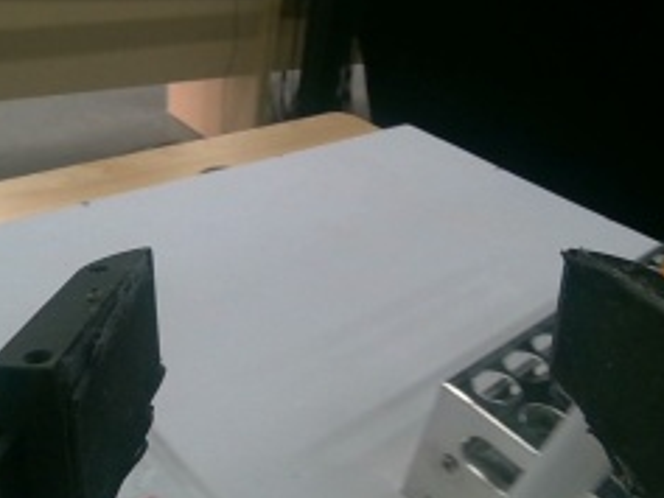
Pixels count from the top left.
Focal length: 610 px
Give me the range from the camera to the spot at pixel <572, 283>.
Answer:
about 10.5 cm
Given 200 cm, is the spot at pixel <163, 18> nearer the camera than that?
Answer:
yes
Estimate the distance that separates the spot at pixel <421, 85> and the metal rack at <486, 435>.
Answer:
about 133.7 cm
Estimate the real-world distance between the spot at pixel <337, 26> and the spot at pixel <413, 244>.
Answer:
about 122.6 cm
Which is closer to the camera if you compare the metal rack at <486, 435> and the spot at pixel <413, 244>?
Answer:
the metal rack at <486, 435>
